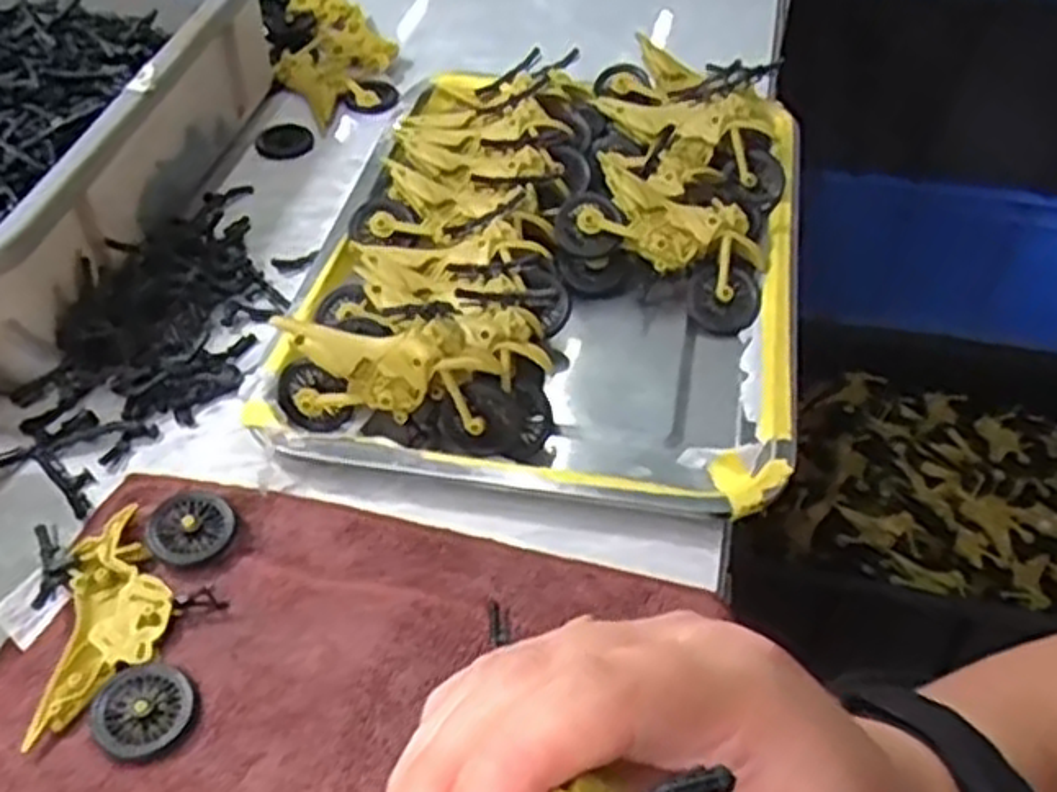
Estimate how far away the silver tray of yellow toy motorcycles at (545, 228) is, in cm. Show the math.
Opposite edges: (239, 416), (794, 416)
Real size ≈ 31.0 cm
Size in the image = 794 - 239 = 555 px
Focal length ≈ 990 px
Depth = focal length * real size / size in the image = 990 * 31.0 / 555 = 55.3 cm
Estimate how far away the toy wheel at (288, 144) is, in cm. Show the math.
Opposite edges: (254, 148), (314, 137)
Real size ≈ 4.1 cm
Size in the image = sqrt((314 - 254)^2 + (148 - 137)^2) = 61 px
Depth = focal length * real size / size in the image = 990 * 4.1 / 61 = 66.5 cm
